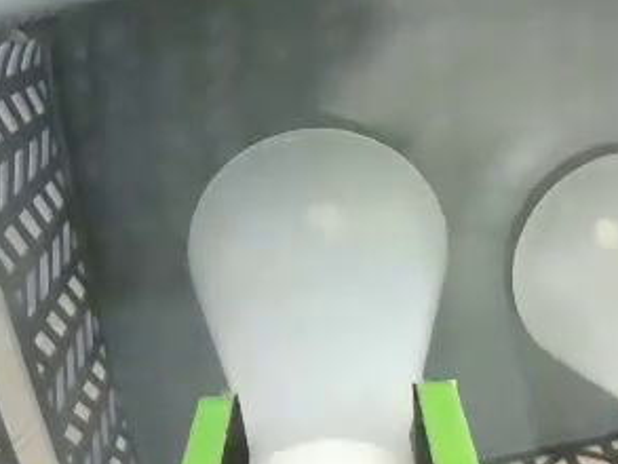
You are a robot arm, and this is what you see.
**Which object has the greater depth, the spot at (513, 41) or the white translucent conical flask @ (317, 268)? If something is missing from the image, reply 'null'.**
spot at (513, 41)

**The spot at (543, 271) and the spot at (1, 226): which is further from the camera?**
spot at (543, 271)

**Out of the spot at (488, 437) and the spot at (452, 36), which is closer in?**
spot at (452, 36)

